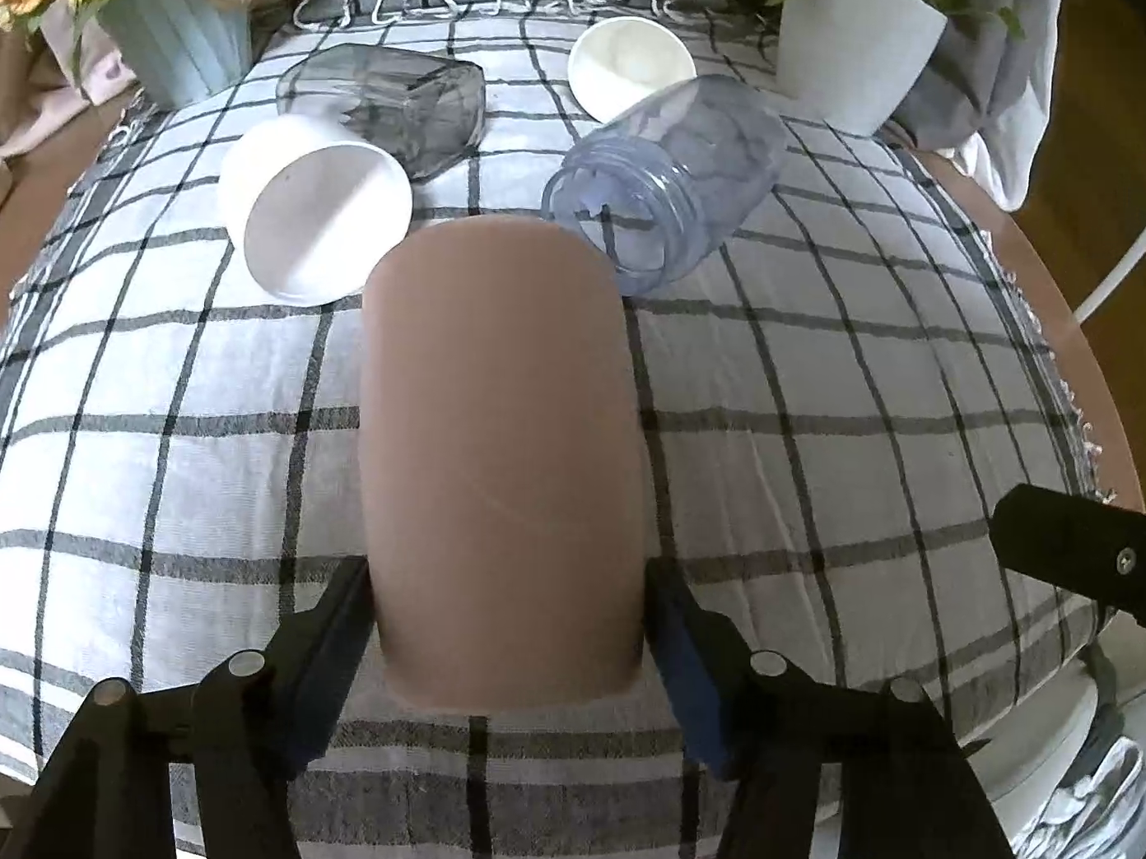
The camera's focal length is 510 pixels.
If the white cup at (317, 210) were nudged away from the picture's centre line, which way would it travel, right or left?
left
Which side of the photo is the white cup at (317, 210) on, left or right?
left
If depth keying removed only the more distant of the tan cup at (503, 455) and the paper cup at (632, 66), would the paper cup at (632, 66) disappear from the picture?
yes
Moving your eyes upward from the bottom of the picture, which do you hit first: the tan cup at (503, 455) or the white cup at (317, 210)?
the tan cup
